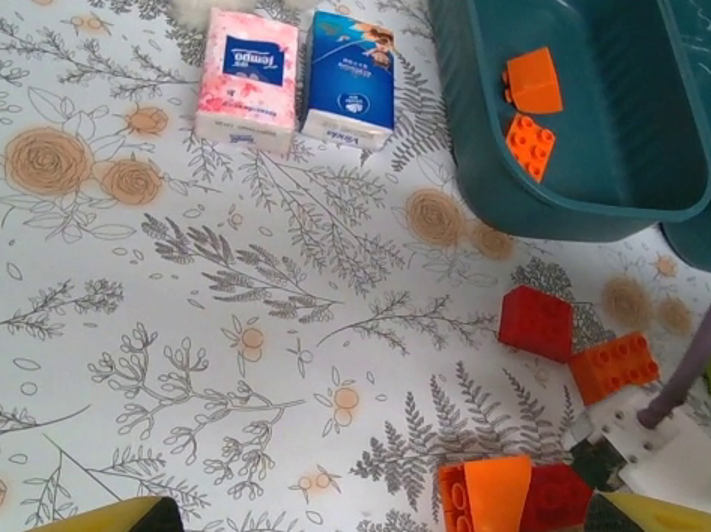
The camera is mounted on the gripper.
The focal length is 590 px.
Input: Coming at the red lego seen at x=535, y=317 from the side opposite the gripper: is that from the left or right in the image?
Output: right
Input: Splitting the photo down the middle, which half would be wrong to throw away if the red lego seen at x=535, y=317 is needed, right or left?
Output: right
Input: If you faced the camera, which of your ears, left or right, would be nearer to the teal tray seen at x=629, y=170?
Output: left
